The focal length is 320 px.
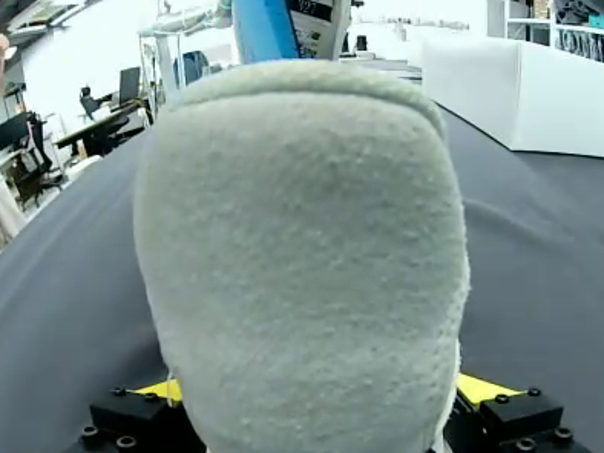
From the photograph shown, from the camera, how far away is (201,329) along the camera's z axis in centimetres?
5.5

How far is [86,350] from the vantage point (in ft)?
0.485

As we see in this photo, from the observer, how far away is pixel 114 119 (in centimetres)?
157.2

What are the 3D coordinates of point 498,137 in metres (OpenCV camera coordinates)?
(0.254, -0.124, 0.355)

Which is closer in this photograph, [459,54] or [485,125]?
[485,125]

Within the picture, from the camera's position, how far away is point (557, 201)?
223mm

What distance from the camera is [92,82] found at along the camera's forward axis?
379.7cm

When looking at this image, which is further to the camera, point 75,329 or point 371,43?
point 371,43

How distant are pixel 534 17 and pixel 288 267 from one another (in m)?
4.963

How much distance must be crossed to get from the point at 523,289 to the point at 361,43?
3.880 m

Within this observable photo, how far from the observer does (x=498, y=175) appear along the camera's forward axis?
27.3cm

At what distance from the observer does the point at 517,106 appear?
30.0 cm

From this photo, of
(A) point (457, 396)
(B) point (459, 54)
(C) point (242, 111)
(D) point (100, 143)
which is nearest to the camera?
(C) point (242, 111)

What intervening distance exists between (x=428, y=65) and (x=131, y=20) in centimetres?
468.3

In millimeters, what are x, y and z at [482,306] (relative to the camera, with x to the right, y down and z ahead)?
(93, 40, 144)

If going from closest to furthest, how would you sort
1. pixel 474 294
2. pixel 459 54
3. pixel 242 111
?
pixel 242 111, pixel 474 294, pixel 459 54

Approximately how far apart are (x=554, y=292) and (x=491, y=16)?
496.9cm

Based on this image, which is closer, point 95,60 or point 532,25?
point 532,25

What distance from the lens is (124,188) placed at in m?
0.364

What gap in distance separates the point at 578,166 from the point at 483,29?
4204 millimetres

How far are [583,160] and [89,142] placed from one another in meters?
3.705

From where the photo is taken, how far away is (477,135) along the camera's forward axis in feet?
1.263

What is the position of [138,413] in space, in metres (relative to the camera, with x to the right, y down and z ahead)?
(-0.043, 0.045, 0.064)
